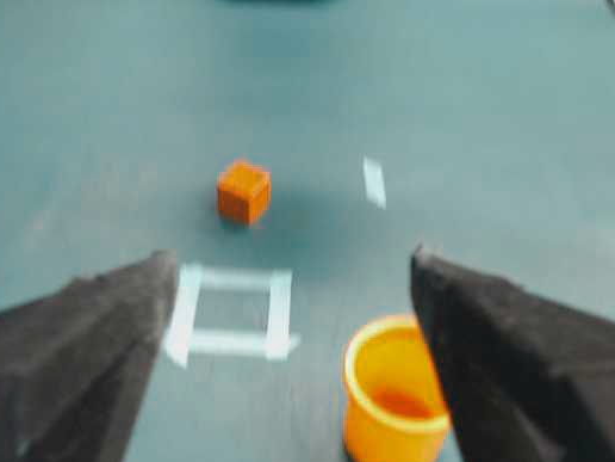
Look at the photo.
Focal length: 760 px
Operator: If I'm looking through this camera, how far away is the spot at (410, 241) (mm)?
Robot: Roughly 476 mm from the viewpoint.
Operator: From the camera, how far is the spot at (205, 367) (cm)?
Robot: 40.0 cm, roughly.
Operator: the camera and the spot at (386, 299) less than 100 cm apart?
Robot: Yes
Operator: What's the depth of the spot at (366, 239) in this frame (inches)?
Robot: Its depth is about 18.7 in.
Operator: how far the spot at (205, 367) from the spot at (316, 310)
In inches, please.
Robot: The distance is about 2.8 in.
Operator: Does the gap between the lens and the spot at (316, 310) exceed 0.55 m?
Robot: No
